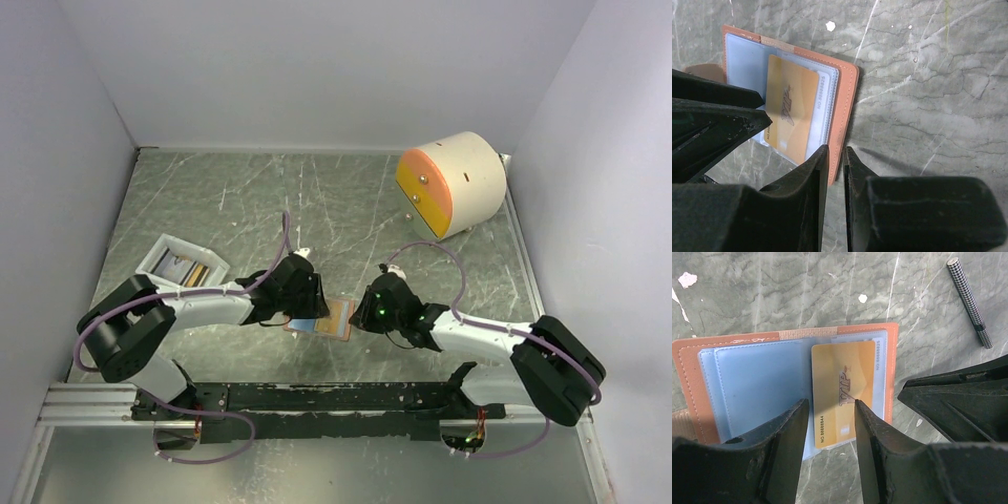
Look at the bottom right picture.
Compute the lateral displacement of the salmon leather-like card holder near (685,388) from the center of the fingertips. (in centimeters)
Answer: left by 9.3
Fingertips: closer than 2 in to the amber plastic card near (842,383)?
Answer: yes
